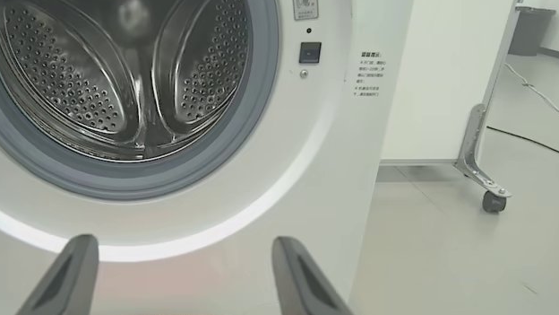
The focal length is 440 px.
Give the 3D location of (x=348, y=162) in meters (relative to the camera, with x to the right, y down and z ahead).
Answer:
(0.077, 0.007, 0.525)

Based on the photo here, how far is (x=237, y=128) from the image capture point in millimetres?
493

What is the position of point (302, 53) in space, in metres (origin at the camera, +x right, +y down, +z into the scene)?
(0.021, -0.106, 0.475)

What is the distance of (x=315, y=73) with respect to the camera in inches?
19.00

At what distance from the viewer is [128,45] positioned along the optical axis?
743 millimetres

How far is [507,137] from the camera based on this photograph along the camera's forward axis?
66.81 inches

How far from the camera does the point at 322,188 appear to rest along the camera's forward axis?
1.766 feet

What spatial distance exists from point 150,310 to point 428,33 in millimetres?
991

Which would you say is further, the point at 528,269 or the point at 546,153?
the point at 546,153

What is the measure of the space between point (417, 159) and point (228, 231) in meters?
0.936

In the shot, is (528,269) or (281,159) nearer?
(281,159)

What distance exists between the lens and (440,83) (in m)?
1.279

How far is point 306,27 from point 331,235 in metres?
0.249

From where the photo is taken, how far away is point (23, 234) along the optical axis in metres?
0.462

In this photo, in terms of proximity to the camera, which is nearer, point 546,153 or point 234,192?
point 234,192

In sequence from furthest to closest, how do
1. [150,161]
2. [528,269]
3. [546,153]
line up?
1. [546,153]
2. [528,269]
3. [150,161]

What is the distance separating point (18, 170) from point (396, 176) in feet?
3.539

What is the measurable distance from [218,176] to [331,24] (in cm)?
19.8

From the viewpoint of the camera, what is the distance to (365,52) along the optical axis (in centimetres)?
47.6

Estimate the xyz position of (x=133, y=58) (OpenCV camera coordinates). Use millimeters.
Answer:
(-255, -174, 752)

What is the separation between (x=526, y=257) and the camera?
102.9 cm

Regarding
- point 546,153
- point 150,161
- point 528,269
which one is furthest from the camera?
point 546,153

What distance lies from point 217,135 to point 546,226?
98.1cm
